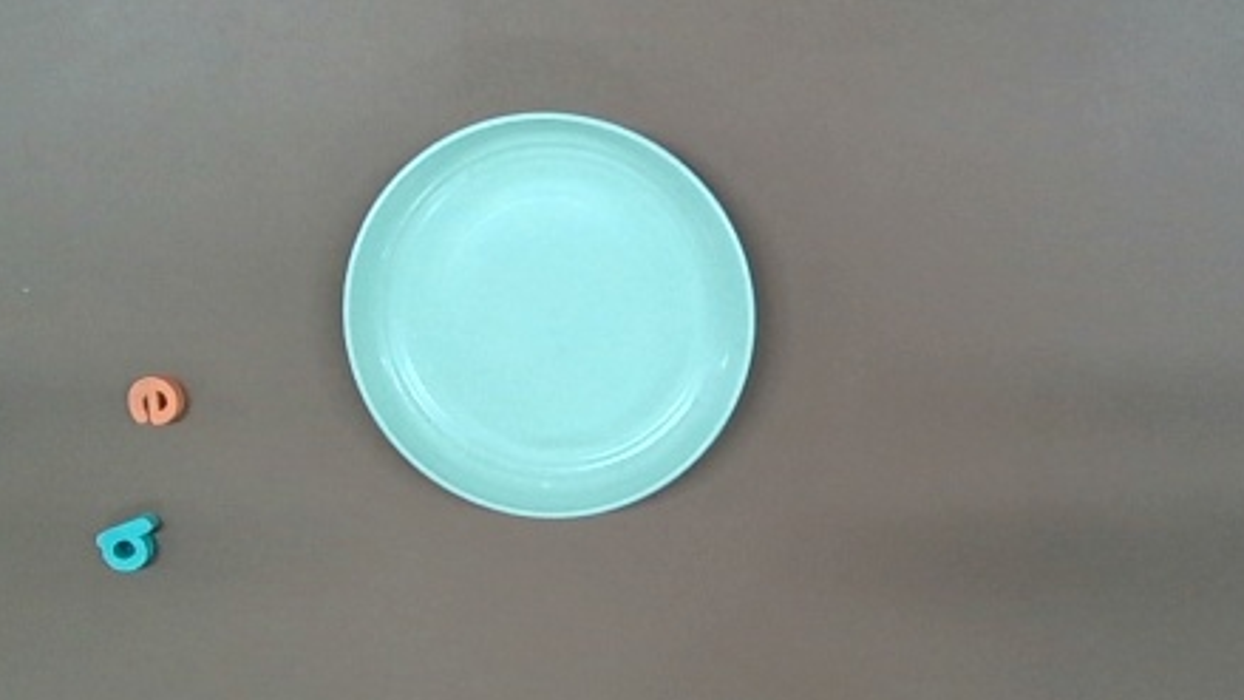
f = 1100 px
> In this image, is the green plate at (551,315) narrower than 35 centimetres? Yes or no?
yes
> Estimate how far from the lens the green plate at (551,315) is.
549 millimetres
